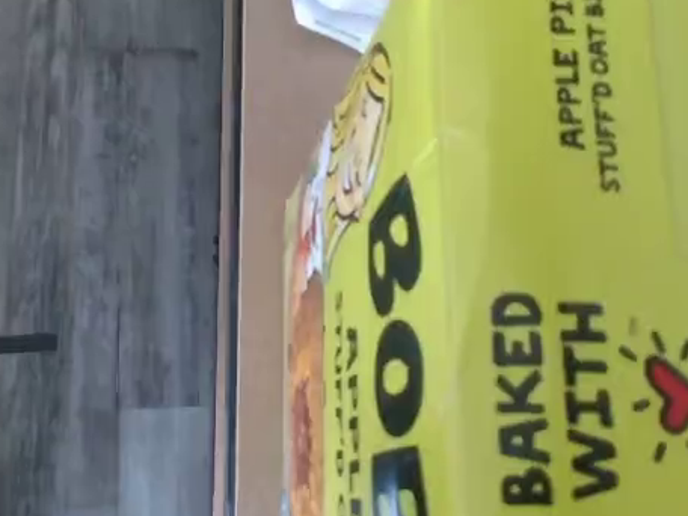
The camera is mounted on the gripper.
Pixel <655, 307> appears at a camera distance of 5.2 in.
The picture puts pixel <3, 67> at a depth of 41.3 in.
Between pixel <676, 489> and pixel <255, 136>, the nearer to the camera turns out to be pixel <676, 489>.
